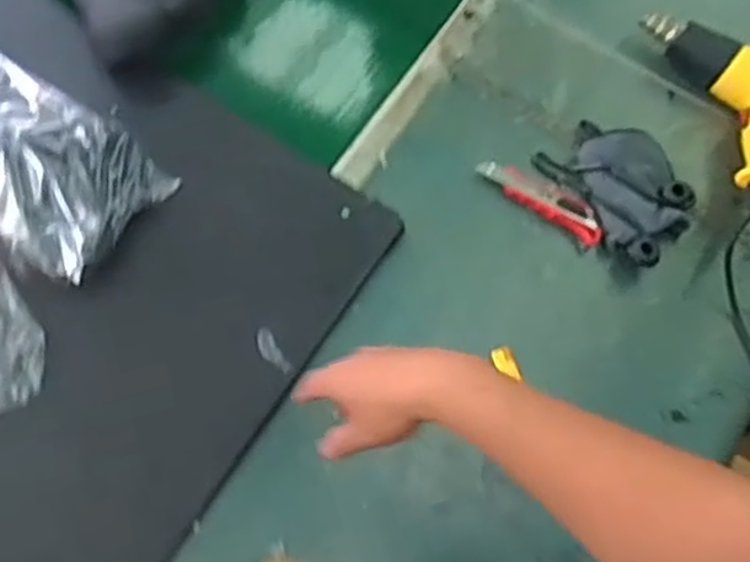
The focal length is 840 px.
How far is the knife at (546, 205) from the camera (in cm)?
100.0
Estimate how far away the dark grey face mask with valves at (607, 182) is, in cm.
100.1
